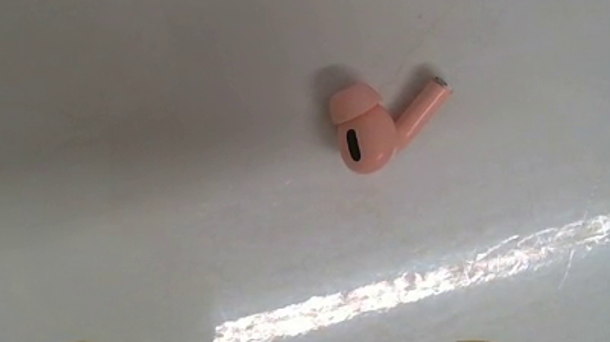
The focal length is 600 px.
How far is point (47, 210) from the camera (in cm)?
15.3
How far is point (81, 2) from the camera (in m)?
0.14
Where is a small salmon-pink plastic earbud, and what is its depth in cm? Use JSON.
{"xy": [370, 139], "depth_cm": 14.5}
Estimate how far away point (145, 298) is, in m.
0.16
